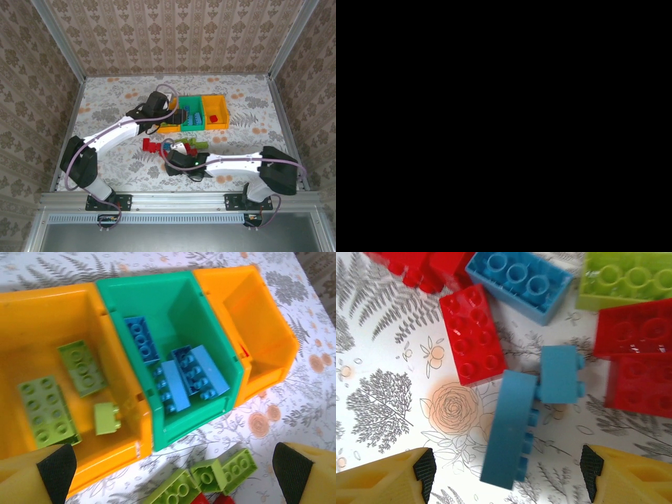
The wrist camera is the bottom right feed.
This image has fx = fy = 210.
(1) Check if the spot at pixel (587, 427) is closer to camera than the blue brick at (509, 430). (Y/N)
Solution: N.
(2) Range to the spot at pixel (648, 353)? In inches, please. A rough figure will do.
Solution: 4 in.
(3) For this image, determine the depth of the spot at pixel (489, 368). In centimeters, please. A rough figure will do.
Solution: 13 cm.
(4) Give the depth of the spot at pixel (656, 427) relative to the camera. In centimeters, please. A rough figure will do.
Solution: 13 cm.
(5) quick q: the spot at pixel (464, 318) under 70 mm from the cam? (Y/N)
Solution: N.
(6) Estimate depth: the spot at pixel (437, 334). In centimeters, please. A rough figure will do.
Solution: 16 cm.
